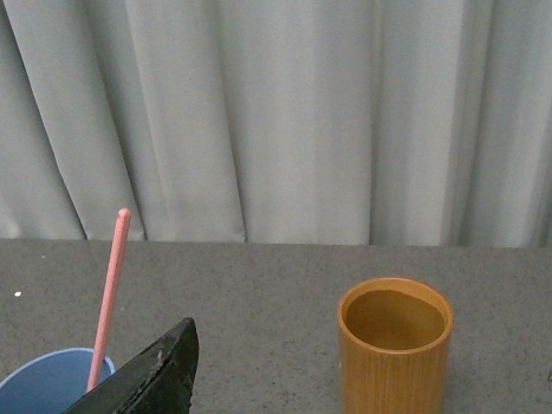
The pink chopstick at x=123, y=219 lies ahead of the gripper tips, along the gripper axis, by 0.195 meters.
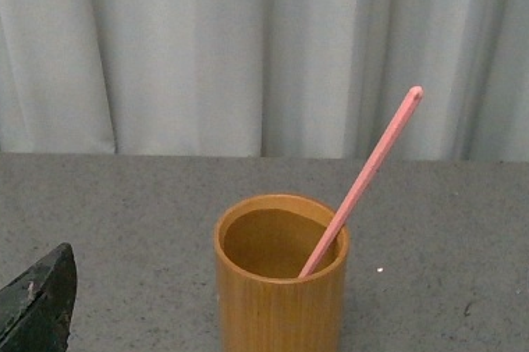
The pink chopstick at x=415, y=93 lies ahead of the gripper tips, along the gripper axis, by 0.185 meters.
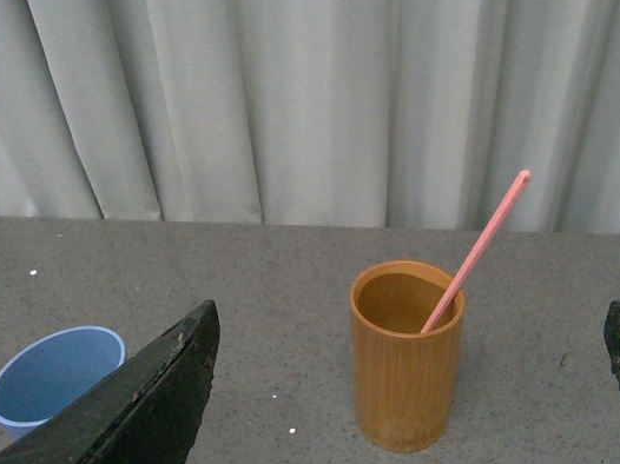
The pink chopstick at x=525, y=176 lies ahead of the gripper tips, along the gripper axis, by 0.178 meters.
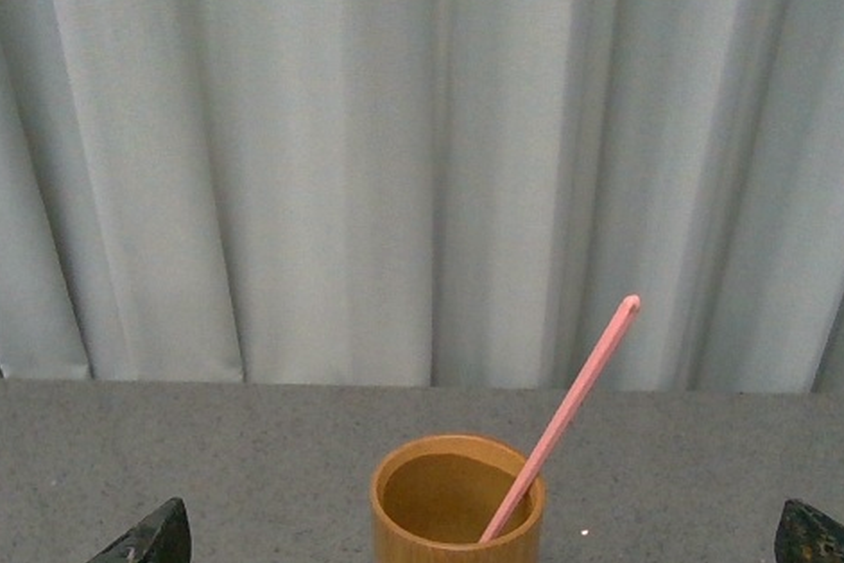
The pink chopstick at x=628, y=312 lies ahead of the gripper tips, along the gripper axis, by 0.182 meters.
